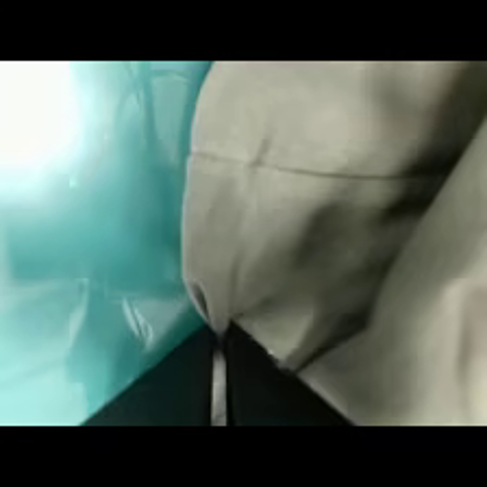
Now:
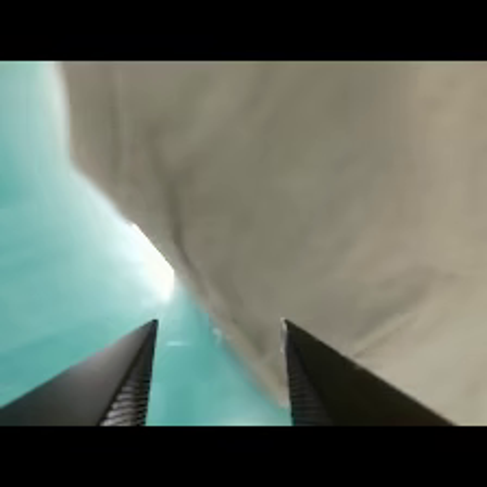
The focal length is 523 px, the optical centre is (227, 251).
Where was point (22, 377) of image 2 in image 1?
out of view
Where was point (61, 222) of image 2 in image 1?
out of view
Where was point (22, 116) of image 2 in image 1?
out of view
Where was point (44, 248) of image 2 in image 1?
out of view
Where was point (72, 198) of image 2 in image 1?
out of view
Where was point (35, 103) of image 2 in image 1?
out of view
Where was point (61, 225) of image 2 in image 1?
out of view
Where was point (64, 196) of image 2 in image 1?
out of view
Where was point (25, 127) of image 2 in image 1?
out of view
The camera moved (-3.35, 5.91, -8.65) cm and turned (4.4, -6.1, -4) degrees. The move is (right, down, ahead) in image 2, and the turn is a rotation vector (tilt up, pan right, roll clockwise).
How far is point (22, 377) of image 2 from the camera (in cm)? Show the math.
Same point in image 1: out of view, so can't triangulate
Estimated depth ~ 29.9 cm
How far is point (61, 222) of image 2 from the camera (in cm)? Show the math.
Same point in image 1: out of view, so can't triangulate
Estimated depth ~ 26.9 cm
